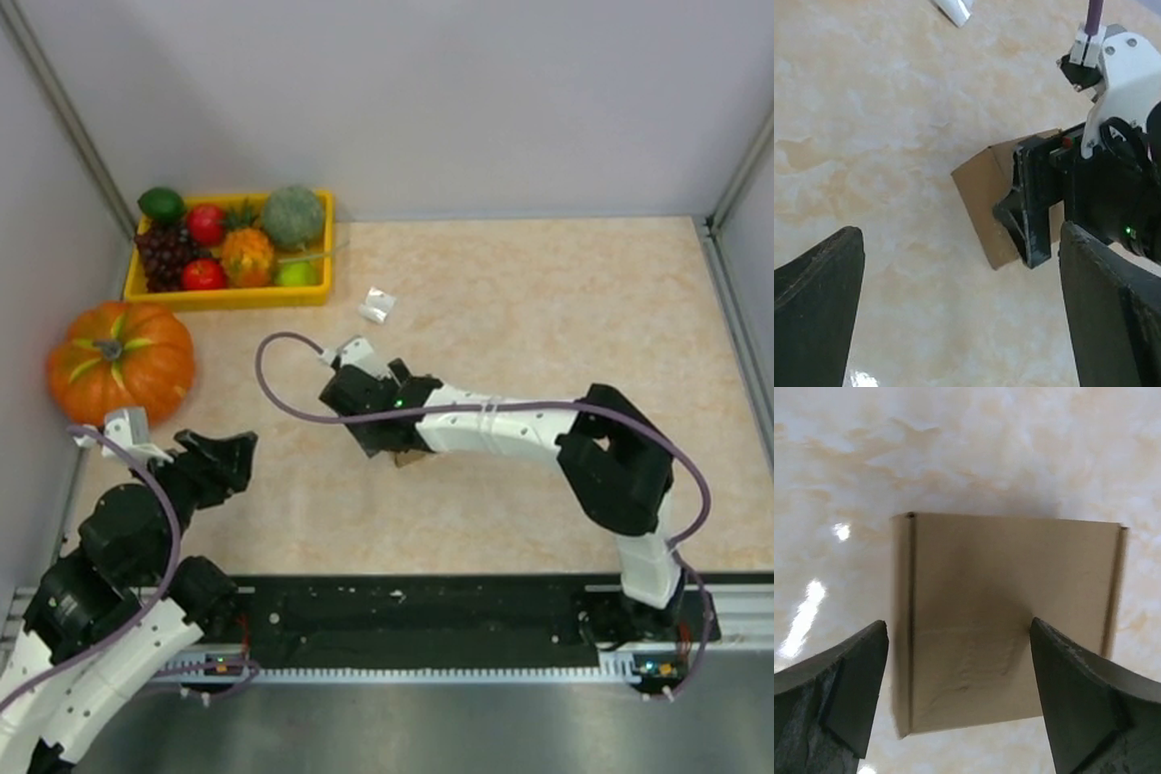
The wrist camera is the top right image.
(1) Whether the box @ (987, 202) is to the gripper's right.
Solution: yes
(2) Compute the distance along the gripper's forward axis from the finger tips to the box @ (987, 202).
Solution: Roughly 7.0 in ahead of the tips.
